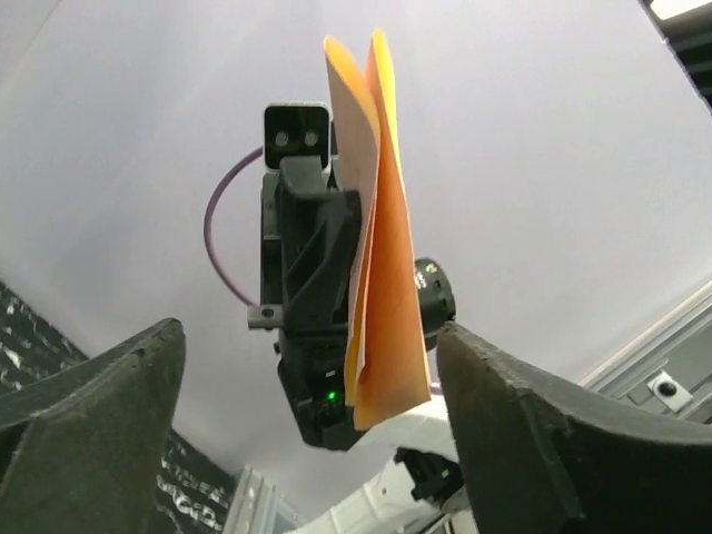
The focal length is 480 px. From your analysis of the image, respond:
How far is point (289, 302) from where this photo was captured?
0.229 meters

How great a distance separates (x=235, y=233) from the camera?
767 millimetres

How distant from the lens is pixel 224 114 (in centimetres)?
71.3

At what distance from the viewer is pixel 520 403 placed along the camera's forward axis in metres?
0.092

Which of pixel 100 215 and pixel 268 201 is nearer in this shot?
pixel 268 201

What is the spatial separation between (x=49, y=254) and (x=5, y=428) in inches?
33.66

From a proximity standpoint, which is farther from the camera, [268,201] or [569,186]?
[569,186]

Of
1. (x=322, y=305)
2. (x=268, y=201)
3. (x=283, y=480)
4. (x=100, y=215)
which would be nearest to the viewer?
(x=322, y=305)

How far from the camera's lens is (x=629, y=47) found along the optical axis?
2.263ft

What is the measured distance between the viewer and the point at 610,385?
81.9cm

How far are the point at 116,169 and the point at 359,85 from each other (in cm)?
71.9

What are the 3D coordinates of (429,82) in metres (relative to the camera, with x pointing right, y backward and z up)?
(0.103, -0.691, 0.260)

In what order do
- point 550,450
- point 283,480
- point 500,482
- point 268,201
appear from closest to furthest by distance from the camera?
point 550,450
point 500,482
point 268,201
point 283,480

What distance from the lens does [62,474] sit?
7.5cm

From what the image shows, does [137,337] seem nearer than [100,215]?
Yes

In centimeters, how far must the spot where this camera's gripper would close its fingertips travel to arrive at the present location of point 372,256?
3.0

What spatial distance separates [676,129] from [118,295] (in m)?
0.906

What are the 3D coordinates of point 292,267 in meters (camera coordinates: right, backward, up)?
(-0.031, -0.228, 0.000)

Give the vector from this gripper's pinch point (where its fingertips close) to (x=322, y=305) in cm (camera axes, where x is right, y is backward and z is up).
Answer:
(-0.1, -6.6, 0.2)

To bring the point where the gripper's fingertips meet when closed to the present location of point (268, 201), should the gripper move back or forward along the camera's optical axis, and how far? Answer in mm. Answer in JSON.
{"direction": "forward", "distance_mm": 118}

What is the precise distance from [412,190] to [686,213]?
423 millimetres

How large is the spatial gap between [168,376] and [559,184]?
725 millimetres

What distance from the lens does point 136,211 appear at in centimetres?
75.8

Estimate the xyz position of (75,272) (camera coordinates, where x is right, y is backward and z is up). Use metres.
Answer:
(-0.480, -0.782, -0.008)

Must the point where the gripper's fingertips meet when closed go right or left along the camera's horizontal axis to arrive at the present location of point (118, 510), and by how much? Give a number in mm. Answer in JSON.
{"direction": "left", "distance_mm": 36}

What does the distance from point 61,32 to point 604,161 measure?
33.06 inches

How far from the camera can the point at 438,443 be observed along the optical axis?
1.526 ft
